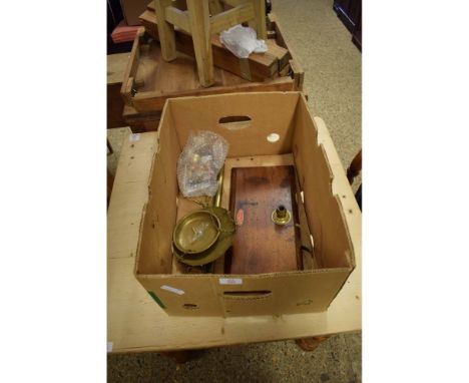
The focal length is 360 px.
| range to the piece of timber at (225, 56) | 99 centimeters |
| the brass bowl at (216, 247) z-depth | 74 centimeters |
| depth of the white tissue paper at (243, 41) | 95 centimeters |
